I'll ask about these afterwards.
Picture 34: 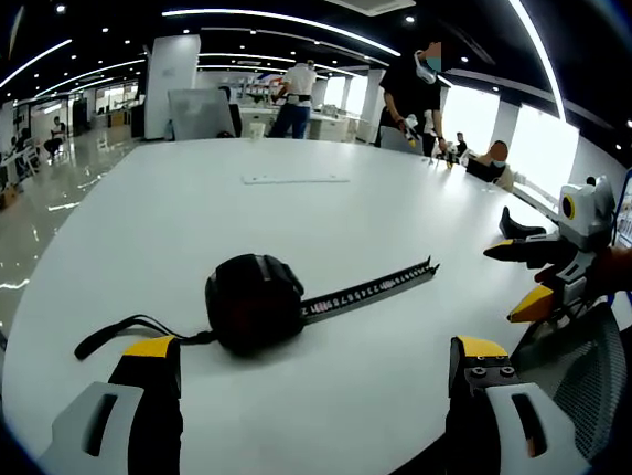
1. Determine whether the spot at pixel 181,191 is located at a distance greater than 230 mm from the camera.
yes
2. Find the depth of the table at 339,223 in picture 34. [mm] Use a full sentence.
The table at 339,223 in picture 34 has a depth from the camera of 450 mm.
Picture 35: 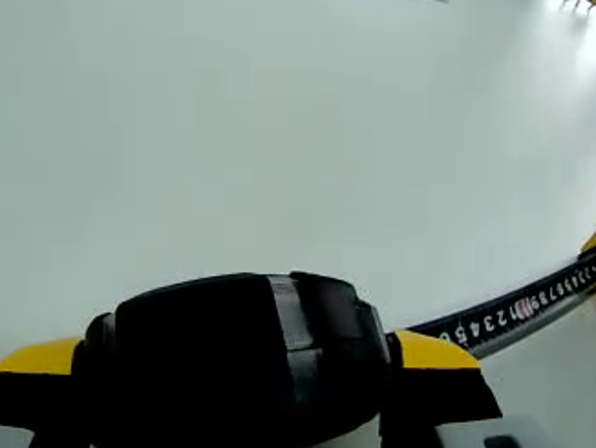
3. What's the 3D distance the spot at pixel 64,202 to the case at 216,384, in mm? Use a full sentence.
The actual distance between the spot at pixel 64,202 and the case at 216,384 is close to 151 mm.
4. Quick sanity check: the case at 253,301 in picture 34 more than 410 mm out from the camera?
no
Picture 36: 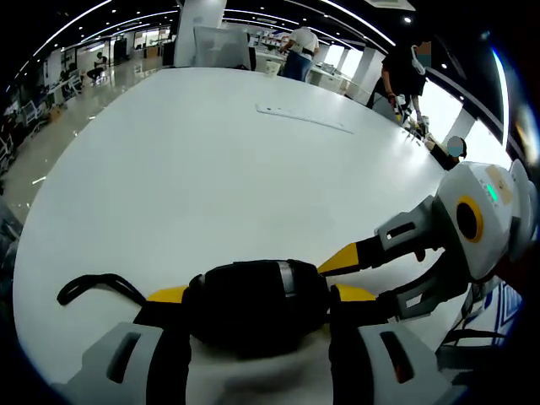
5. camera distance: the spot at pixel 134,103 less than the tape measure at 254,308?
no
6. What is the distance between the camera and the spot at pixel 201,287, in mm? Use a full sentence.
Along the camera's viewing axis, the spot at pixel 201,287 is 78 mm out.
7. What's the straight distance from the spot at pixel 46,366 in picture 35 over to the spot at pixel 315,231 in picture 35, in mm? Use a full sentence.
Going straight from the spot at pixel 46,366 in picture 35 to the spot at pixel 315,231 in picture 35 covers 148 mm.
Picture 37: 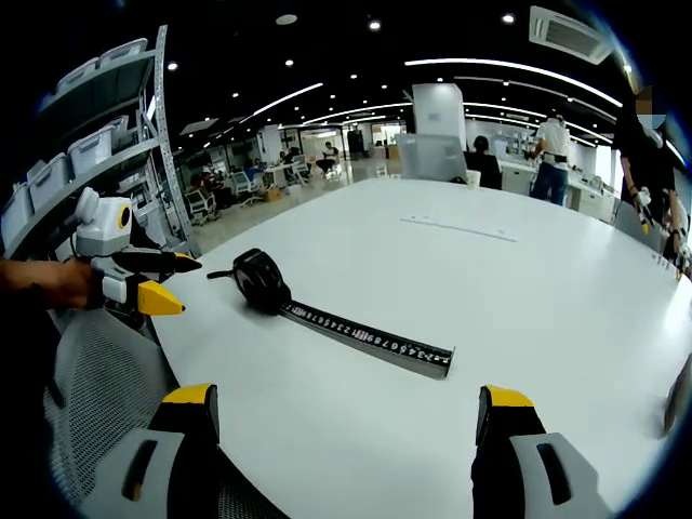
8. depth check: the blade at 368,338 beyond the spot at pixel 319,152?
no
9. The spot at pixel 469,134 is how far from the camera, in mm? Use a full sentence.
From the look of it, the spot at pixel 469,134 is 4525 mm from the camera.
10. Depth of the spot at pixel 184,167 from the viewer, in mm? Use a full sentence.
In camera coordinates, the spot at pixel 184,167 has a depth of 4065 mm.
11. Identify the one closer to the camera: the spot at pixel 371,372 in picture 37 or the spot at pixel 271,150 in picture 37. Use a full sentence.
Of the spot at pixel 371,372 in picture 37 and the spot at pixel 271,150 in picture 37, the one in front from the camera's view is the spot at pixel 371,372 in picture 37.
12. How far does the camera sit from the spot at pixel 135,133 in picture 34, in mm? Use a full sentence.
The spot at pixel 135,133 in picture 34 appears at a camera distance of 3813 mm.
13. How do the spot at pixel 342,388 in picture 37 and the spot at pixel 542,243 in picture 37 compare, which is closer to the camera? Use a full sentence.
Of the spot at pixel 342,388 in picture 37 and the spot at pixel 542,243 in picture 37, the lower depth value goes to the spot at pixel 342,388 in picture 37.
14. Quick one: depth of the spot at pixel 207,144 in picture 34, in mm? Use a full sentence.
The spot at pixel 207,144 in picture 34 lies at roughly 891 mm from the camera.
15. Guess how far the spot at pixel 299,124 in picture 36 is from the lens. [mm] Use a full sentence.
The spot at pixel 299,124 in picture 36 is at a depth of 404 mm.
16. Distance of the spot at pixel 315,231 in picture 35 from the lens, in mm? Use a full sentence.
Seen from the camera, the spot at pixel 315,231 in picture 35 lies at a depth of 204 mm.
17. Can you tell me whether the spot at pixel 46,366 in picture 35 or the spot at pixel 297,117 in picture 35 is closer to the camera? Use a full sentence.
Between the spot at pixel 46,366 in picture 35 and the spot at pixel 297,117 in picture 35, the one more in the foreground is the spot at pixel 46,366 in picture 35.
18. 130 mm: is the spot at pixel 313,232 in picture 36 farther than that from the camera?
yes
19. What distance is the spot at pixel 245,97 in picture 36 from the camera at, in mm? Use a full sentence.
The picture puts the spot at pixel 245,97 in picture 36 at a depth of 451 mm.
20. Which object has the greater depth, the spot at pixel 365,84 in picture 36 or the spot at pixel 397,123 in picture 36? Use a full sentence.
Between the spot at pixel 365,84 in picture 36 and the spot at pixel 397,123 in picture 36, the greater distance from the camera belongs to the spot at pixel 365,84 in picture 36.
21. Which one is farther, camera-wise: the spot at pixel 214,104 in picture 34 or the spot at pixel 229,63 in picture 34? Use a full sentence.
Between the spot at pixel 229,63 in picture 34 and the spot at pixel 214,104 in picture 34, the one that lies farther from the camera is the spot at pixel 229,63 in picture 34.
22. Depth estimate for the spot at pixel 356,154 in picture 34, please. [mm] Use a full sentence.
The distance from the camera to the spot at pixel 356,154 in picture 34 comes out to 1069 mm.
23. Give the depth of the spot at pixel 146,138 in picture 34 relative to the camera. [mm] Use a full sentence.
The camera sees the spot at pixel 146,138 in picture 34 at a depth of 3920 mm.
